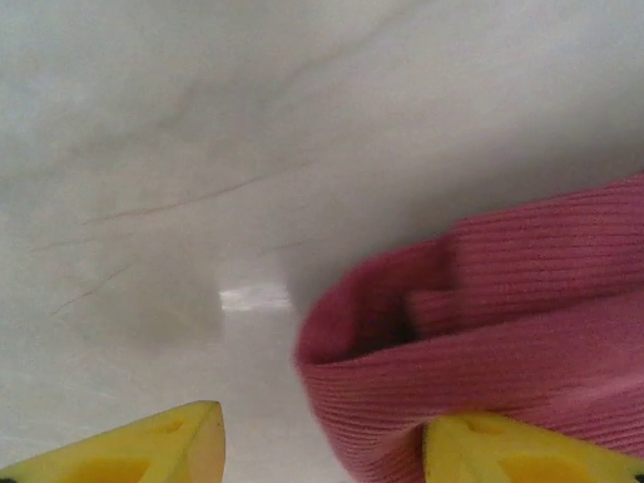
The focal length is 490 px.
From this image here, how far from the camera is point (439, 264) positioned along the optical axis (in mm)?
95

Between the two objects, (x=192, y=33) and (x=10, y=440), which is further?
(x=10, y=440)

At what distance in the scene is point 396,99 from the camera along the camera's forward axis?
87 mm

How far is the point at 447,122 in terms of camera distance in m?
0.091

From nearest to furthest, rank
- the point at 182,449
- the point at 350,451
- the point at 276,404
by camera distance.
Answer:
the point at 182,449 → the point at 350,451 → the point at 276,404

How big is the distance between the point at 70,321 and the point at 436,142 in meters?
0.079

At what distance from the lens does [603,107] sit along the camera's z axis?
9.5 cm

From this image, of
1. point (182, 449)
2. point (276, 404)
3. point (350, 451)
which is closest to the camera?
point (182, 449)

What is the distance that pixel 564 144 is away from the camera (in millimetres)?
97

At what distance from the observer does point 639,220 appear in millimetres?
87

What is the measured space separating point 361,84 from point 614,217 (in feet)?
0.165

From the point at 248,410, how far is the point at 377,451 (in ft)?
0.122

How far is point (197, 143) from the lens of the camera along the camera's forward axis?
0.277ft

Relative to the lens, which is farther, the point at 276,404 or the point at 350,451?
the point at 276,404

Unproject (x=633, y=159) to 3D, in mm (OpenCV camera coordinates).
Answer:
(65, -17, 102)

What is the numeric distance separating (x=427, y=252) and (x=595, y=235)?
0.029 metres

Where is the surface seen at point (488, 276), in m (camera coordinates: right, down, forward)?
(0.029, 0.006, 0.087)

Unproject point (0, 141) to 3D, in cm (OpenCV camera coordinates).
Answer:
(-5.2, -1.6, 7.9)

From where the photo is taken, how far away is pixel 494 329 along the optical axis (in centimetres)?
8.4

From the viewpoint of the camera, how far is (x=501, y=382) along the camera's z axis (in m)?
0.082

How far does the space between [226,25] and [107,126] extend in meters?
0.025

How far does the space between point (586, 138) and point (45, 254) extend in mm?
106
